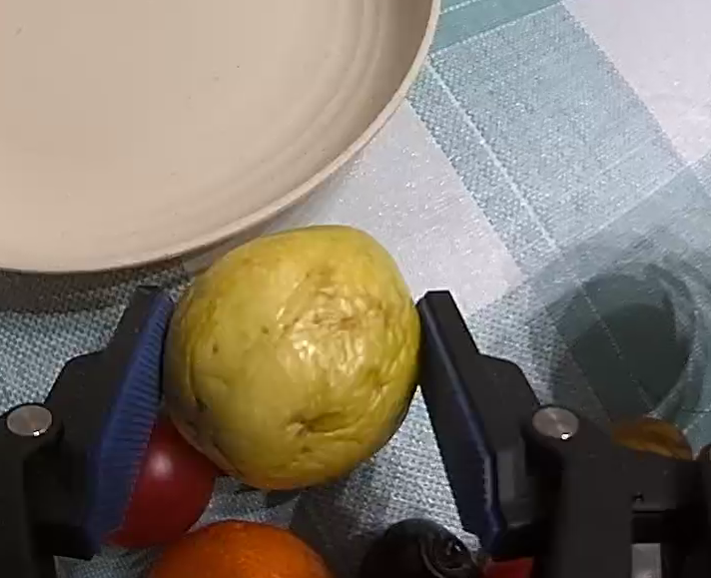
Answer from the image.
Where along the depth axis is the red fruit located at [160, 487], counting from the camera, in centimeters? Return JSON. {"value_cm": 11.3}
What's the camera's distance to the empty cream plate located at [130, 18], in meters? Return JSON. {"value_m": 0.167}
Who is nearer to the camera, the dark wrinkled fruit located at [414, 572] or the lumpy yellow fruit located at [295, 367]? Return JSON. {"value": "lumpy yellow fruit"}
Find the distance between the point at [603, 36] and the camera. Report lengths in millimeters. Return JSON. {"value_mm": 189}
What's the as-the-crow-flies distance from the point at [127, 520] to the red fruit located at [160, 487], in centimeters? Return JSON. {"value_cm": 1.0}
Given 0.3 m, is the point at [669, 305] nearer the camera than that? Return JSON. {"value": true}
